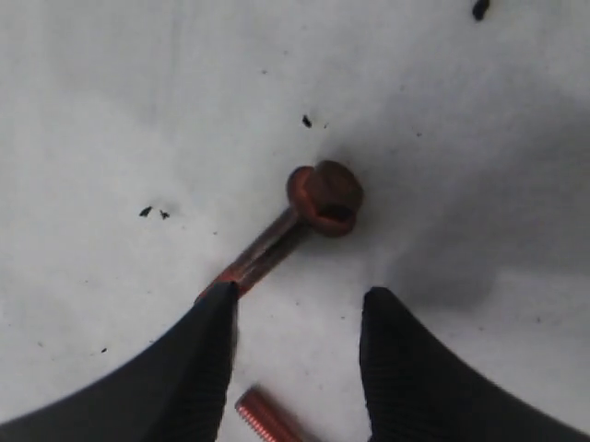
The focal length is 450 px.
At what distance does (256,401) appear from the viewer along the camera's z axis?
153 mm

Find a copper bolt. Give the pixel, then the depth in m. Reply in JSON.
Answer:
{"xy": [309, 207], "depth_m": 0.113}

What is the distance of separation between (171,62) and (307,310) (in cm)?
7.9

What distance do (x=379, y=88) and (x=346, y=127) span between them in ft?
0.04

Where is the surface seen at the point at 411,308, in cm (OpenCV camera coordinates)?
(3.0, 2.9, 12.0)

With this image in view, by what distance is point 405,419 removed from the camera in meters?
0.08

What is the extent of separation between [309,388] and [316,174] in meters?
0.07

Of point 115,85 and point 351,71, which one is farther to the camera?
point 115,85

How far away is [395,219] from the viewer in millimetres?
113

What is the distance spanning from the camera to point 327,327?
0.436 feet

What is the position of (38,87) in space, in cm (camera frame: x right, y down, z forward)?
(-7.9, -3.4, 13.7)

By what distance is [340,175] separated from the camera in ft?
0.37

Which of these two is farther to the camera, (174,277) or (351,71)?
(174,277)

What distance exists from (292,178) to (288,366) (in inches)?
2.53

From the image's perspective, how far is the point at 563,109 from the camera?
0.301 ft

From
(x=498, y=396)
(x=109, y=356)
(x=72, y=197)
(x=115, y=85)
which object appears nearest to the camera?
(x=498, y=396)

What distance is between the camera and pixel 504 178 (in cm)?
10.0

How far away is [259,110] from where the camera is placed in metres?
0.12
